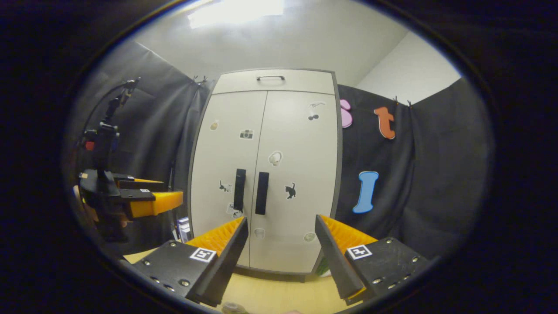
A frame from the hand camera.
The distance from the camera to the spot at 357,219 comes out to 739 millimeters.
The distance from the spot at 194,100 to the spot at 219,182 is 947 millimeters.
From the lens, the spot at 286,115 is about 456 millimeters away.
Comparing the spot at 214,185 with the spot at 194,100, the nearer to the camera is the spot at 214,185.
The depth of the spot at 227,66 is 1672 millimeters.
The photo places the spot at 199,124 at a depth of 482 millimeters.
